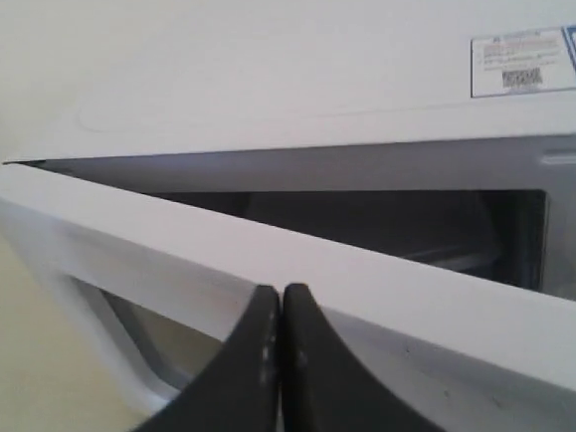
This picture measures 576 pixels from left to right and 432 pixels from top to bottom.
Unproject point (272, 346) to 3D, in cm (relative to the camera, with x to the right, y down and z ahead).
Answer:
(-0.3, 2.3, 8.9)

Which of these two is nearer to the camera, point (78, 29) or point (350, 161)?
point (350, 161)

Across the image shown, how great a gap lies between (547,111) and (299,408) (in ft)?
0.604

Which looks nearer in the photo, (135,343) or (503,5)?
(503,5)

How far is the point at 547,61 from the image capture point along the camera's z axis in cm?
23.7

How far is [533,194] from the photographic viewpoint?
0.763 ft

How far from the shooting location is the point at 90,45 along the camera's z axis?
0.600m

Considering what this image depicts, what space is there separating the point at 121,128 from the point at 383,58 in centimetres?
16.7

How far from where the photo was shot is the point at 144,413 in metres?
0.429

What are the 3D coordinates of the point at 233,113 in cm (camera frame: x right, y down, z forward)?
(-3.2, -6.0, 28.4)

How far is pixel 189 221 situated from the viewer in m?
0.209

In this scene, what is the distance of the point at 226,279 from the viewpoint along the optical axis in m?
0.185

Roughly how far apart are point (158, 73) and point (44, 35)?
332 millimetres

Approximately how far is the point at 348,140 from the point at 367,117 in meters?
0.021

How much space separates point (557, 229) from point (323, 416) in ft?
0.659

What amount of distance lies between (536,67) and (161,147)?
0.645 ft

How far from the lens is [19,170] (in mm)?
296

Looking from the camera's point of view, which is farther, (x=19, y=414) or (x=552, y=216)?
(x=19, y=414)

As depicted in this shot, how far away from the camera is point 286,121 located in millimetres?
261

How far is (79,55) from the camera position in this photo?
0.615 meters

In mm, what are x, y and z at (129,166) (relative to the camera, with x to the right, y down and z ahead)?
(-93, -29, 286)

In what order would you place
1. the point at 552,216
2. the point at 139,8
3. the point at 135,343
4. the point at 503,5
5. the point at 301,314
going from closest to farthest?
1. the point at 301,314
2. the point at 552,216
3. the point at 503,5
4. the point at 135,343
5. the point at 139,8

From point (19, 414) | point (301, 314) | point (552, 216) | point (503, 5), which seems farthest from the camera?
point (19, 414)
